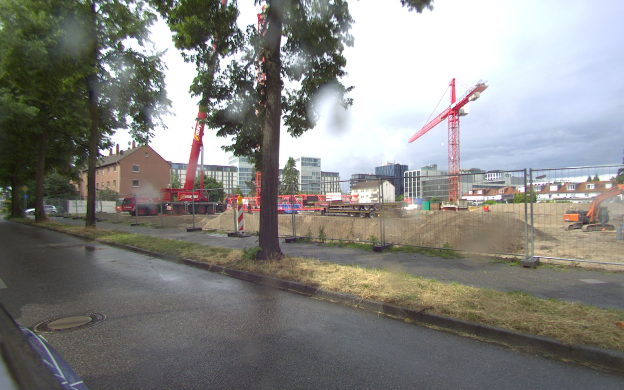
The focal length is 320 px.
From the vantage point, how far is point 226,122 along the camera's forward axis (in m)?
8.94

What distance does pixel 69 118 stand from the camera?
894 inches

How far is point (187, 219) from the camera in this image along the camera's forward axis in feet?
141

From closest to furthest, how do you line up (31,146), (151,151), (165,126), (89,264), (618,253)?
(89,264) < (165,126) < (618,253) < (31,146) < (151,151)

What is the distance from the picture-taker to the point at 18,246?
11.6m

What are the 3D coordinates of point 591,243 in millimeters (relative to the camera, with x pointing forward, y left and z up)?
(29293, -25698, -4387)

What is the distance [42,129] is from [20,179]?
49.5 feet

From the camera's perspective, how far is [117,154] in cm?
6980

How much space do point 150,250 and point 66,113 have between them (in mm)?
19524

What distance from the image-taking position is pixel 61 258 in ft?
29.9

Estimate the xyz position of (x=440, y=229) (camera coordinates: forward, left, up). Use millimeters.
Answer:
(29877, -12282, -3195)

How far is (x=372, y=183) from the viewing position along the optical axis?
920 centimetres

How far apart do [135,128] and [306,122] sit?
14.4 m

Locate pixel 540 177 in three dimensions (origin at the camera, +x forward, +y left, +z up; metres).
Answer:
(6.62, -4.76, 0.33)

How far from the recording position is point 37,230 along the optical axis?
1997 cm

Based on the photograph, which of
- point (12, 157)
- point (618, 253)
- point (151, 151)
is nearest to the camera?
point (618, 253)

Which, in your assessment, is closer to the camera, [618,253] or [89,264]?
[89,264]

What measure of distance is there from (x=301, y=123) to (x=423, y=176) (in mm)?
3463

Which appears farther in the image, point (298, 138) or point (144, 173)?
point (144, 173)

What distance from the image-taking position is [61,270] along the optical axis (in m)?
7.32

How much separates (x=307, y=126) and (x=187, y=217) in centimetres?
3847

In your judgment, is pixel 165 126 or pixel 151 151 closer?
pixel 165 126

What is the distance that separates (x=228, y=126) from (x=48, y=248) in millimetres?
8263
